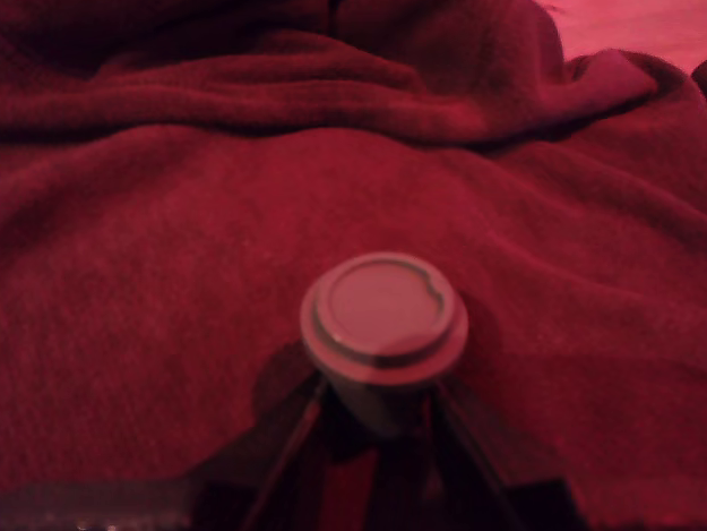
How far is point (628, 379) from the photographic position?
15.1 cm

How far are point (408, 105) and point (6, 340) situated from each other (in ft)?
0.53

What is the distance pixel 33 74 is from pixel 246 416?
15.3cm

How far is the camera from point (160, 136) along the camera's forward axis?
0.18 meters

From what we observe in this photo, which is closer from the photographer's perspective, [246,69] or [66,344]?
[66,344]

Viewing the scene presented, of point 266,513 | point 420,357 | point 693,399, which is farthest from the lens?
point 693,399

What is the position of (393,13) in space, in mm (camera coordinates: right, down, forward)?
(17, -107, 218)

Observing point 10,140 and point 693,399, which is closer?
point 693,399

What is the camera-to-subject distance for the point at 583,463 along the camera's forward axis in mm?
132

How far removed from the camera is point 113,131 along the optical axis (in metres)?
0.19

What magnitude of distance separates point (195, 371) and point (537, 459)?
0.09 metres

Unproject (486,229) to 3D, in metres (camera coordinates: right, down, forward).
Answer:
(0.048, -0.013, 0.184)

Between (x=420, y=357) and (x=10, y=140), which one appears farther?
(x=10, y=140)

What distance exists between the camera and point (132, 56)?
0.655 ft

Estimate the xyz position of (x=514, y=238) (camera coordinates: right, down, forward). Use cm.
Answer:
(5.8, -1.0, 18.4)

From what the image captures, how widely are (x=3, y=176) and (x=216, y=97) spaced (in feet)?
0.25

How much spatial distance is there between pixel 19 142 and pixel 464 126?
0.542ft

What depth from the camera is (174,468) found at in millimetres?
119

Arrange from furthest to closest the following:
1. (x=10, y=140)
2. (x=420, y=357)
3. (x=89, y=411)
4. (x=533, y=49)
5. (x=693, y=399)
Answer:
(x=533, y=49), (x=10, y=140), (x=693, y=399), (x=89, y=411), (x=420, y=357)

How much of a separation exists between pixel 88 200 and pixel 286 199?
2.49 inches

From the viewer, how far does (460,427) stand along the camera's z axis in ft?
0.31

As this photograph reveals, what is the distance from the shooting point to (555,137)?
0.740 feet

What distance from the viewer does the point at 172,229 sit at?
0.17m
